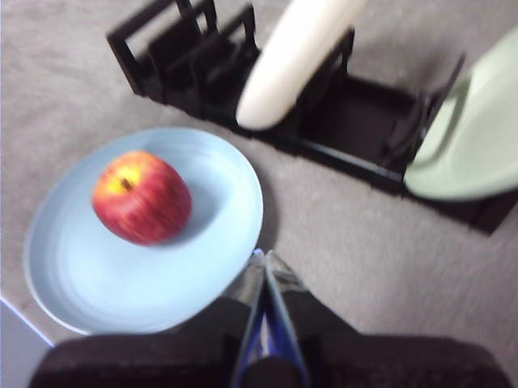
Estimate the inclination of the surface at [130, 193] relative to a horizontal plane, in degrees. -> 2
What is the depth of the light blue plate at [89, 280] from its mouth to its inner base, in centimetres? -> 2.1
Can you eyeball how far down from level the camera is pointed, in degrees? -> 56
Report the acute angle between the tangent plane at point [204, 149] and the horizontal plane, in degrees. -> 46
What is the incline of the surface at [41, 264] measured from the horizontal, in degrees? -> 39
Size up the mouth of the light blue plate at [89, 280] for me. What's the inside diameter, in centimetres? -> 18.9
